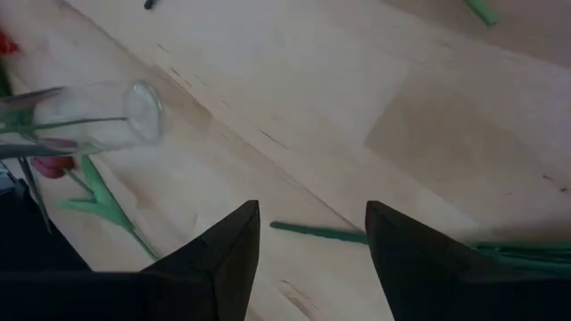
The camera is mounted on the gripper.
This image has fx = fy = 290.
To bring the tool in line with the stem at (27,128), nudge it left.
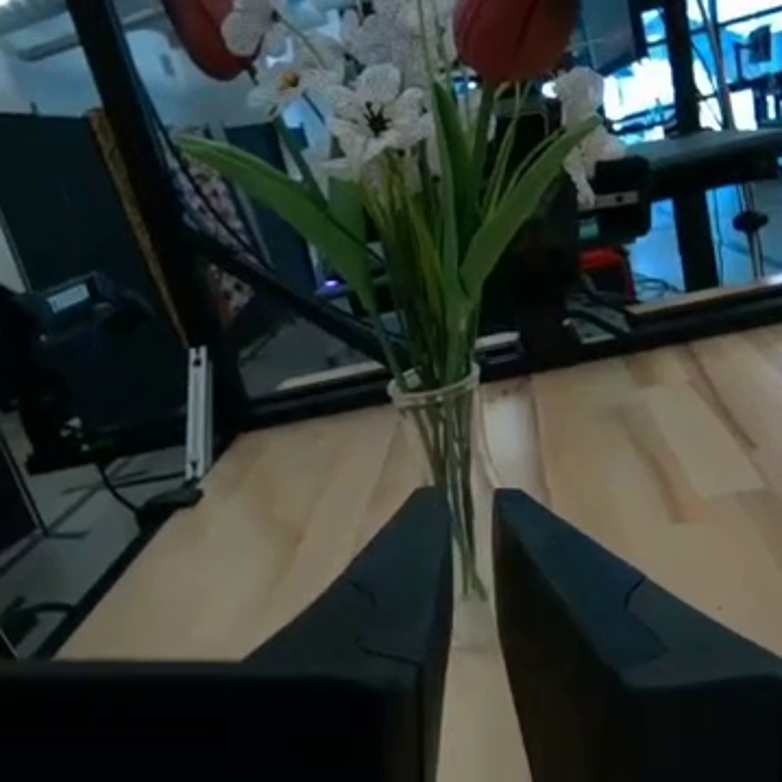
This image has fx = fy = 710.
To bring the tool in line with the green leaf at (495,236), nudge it right.
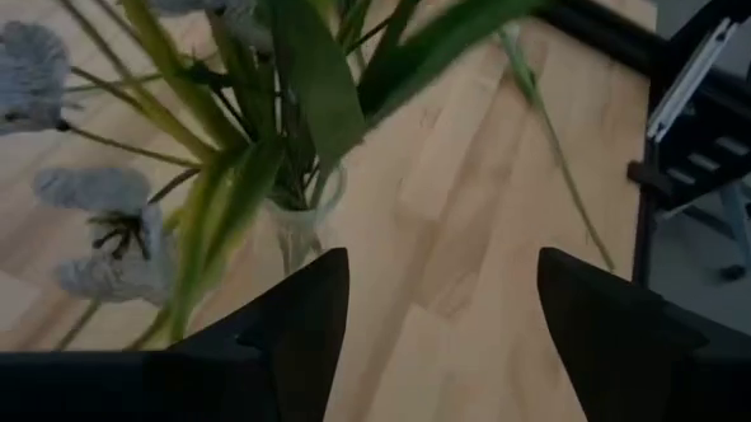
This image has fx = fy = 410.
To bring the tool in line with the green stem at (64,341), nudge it left.
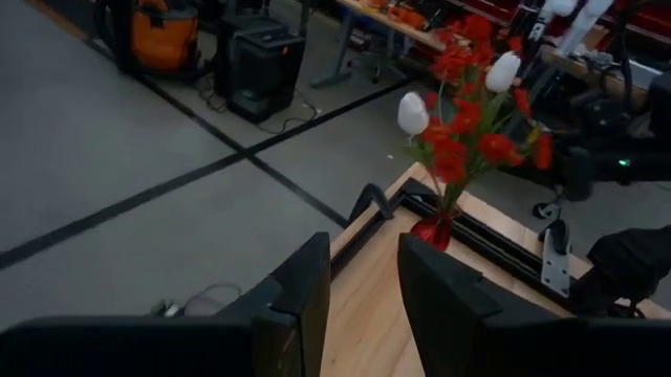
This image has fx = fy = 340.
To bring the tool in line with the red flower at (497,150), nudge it right.
